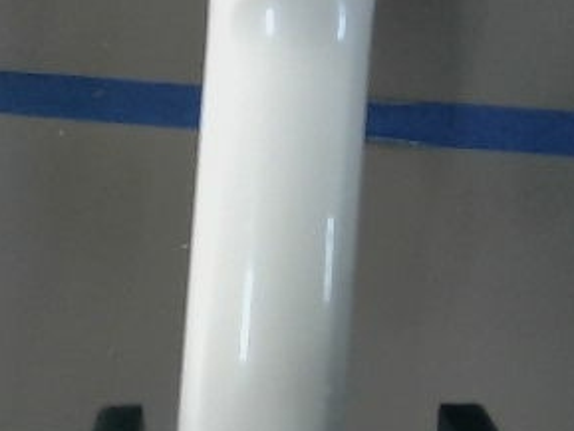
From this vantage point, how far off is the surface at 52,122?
189 millimeters
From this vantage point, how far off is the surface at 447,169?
196 millimeters
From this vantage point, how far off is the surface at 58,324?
210 millimeters
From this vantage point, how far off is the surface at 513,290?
209 millimeters
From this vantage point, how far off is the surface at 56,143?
191 millimeters
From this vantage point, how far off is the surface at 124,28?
181 millimeters
